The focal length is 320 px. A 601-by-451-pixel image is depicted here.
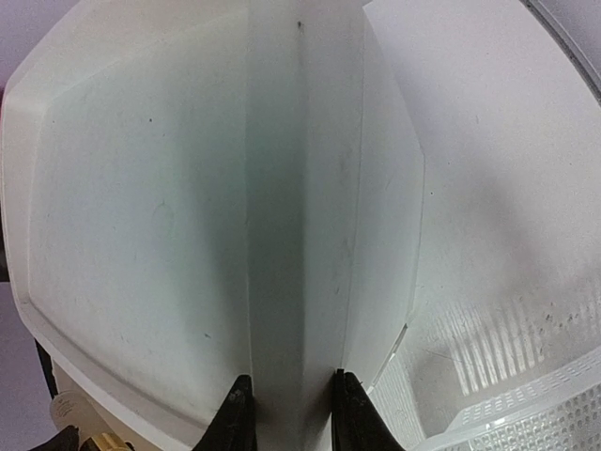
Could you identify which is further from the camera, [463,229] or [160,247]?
[463,229]

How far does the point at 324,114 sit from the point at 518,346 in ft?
1.02

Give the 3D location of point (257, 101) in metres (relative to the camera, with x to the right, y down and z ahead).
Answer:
(-0.007, -0.025, 0.062)

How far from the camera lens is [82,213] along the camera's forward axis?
14.8cm

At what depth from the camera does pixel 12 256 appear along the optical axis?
0.19 metres

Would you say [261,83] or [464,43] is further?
[464,43]

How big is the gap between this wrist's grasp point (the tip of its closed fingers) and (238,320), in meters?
0.03

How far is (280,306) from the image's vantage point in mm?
65

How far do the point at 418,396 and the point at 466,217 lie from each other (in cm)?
19.0

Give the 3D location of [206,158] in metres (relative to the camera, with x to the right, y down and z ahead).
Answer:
(-0.031, -0.024, 0.108)

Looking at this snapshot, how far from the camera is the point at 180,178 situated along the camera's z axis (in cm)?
11.3

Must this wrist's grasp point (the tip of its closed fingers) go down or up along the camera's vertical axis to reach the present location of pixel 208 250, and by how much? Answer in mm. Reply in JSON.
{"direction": "up", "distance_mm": 43}

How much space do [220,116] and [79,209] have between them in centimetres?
10.6

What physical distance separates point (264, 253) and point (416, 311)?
27.5cm

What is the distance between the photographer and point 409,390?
29.3cm

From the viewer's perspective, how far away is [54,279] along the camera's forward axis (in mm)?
168

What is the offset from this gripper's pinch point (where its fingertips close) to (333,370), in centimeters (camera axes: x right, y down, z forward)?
(0.9, -1.5, -1.9)

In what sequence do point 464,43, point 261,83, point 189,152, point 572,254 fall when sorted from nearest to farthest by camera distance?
point 261,83 → point 189,152 → point 572,254 → point 464,43

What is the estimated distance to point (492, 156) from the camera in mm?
264

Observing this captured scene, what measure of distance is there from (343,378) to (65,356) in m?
0.17

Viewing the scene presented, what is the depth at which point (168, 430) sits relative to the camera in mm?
106

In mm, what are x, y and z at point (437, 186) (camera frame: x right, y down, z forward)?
(139, -39, 290)

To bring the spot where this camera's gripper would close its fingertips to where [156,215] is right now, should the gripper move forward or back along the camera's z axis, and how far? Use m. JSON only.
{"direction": "forward", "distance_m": 0.025}

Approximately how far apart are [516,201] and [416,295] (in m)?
0.14

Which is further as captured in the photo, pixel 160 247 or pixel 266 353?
pixel 160 247

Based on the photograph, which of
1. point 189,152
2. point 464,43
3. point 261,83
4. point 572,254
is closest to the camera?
point 261,83

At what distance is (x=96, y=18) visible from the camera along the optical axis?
0.11 m
